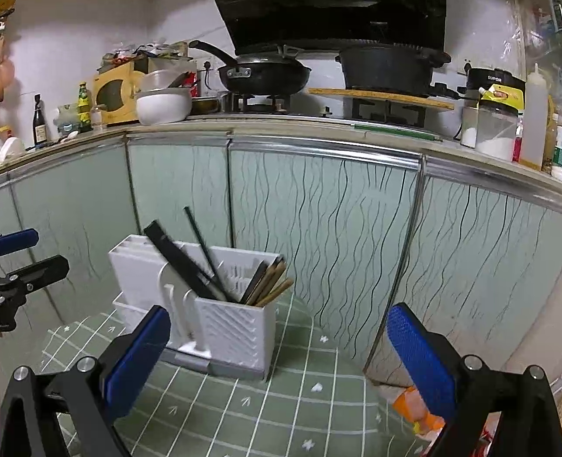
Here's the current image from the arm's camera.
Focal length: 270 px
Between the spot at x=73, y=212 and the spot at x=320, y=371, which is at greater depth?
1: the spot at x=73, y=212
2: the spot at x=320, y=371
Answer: 1
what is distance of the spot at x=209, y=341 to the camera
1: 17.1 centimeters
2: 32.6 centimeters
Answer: 2
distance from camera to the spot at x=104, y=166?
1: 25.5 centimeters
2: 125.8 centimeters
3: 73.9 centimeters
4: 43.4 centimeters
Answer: 3
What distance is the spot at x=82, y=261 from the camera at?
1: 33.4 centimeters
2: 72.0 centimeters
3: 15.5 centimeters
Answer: 2
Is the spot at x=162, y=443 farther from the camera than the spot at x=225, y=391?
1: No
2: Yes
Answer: 1
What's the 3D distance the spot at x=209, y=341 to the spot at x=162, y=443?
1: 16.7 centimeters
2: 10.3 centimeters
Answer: 1
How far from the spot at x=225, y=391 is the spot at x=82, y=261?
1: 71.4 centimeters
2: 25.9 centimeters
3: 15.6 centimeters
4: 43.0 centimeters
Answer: 1
